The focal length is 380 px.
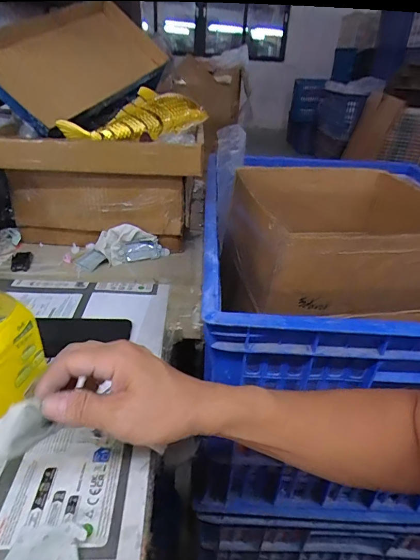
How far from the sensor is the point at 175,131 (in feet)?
2.302

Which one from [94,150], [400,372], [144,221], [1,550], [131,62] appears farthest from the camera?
[131,62]

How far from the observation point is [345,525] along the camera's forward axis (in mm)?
702

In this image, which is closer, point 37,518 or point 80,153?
point 37,518

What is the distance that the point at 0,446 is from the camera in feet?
0.882

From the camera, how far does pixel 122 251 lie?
0.739 metres

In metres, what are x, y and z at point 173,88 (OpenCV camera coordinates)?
(-0.224, -1.163, 2.290)

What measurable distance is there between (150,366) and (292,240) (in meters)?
0.253

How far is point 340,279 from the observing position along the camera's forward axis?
518mm

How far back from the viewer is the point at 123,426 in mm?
283

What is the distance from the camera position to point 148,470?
0.377 m

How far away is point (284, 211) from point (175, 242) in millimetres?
241

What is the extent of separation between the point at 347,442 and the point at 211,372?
20.2cm

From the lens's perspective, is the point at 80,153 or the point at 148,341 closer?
the point at 148,341

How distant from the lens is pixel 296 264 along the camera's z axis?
49.8 cm

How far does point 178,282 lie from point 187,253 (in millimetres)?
121

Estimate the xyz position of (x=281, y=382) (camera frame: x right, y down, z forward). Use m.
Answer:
(0.099, 0.141, 0.517)

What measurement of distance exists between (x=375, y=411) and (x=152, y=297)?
0.397 metres

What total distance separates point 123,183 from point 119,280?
17.7cm

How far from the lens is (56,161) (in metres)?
0.654

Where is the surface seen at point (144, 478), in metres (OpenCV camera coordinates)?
(-0.064, 0.195, 0.370)

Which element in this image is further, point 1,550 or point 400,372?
point 400,372

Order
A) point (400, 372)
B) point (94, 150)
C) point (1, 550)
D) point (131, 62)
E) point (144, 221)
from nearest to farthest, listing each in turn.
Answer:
1. point (1, 550)
2. point (400, 372)
3. point (94, 150)
4. point (144, 221)
5. point (131, 62)
